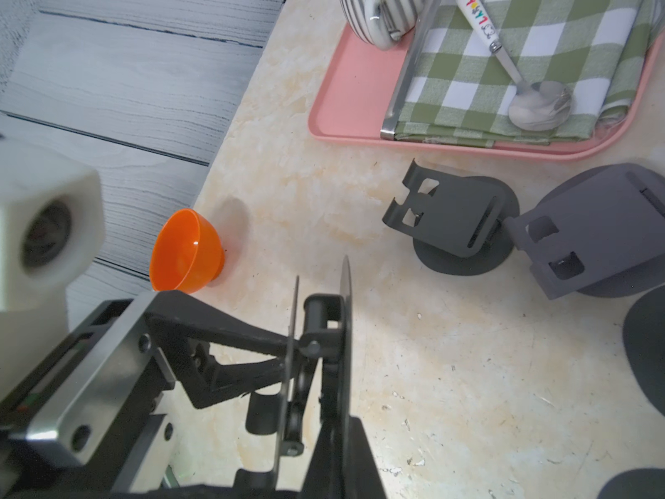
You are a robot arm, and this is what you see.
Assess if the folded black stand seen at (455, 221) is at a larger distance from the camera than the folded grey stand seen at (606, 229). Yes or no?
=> yes
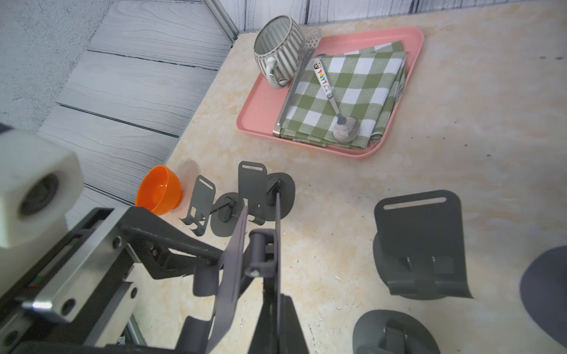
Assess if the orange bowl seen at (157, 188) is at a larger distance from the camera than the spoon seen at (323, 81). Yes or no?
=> yes
